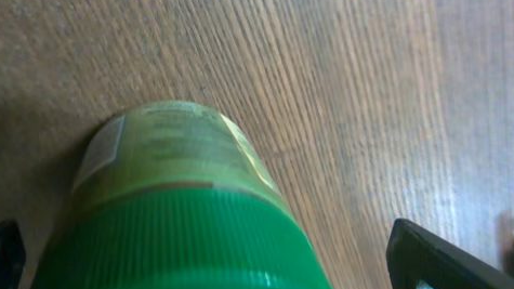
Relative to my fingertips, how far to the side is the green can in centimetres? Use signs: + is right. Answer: -0.4
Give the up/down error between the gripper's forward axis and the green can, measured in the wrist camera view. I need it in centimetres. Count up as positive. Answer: 2.8
